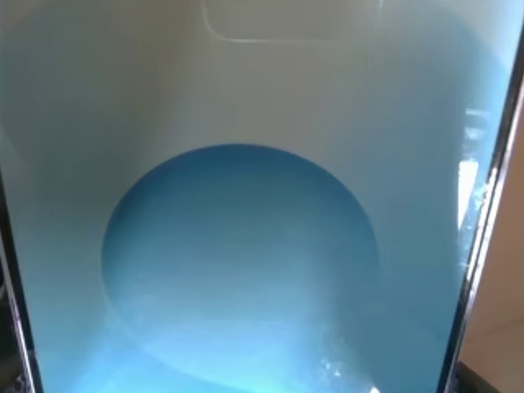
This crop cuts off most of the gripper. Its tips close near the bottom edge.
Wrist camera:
Prompt: Which ways, and how much each, should the gripper shift so its fingertips land on the phone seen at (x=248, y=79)? Spell it out.
Response: Right: zero inches, up: two inches, back: zero inches

